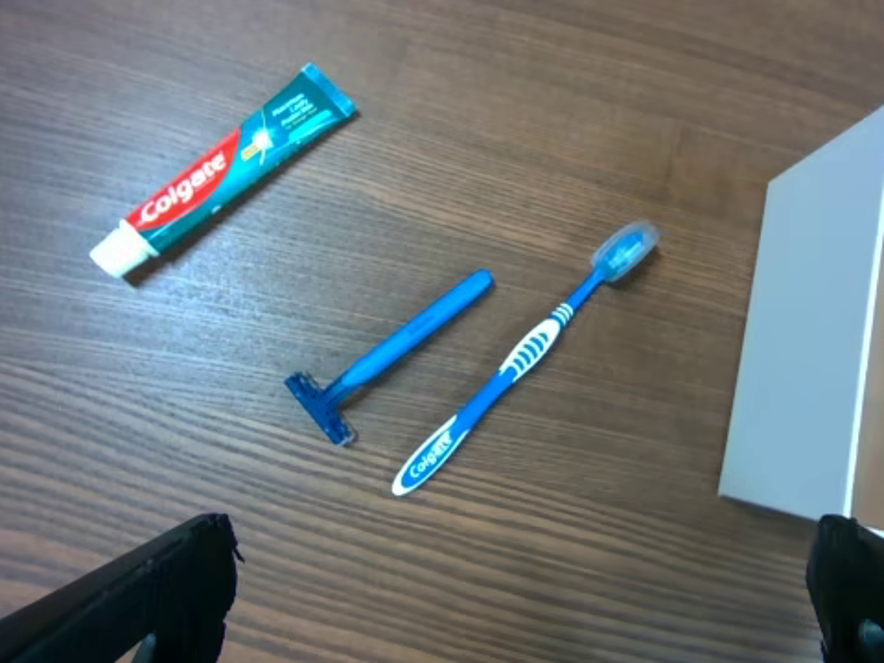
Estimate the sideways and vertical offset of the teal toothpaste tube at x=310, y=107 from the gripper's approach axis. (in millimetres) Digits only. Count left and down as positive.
(110, -42)
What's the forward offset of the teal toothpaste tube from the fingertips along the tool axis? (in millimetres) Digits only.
254
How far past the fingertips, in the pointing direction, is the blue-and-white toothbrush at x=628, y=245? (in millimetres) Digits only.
229
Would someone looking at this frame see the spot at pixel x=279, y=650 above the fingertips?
no
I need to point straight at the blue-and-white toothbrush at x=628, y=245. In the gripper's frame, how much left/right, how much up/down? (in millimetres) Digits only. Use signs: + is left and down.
(-54, 24)
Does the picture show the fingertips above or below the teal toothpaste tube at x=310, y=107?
below
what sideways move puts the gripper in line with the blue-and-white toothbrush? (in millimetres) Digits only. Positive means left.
-54
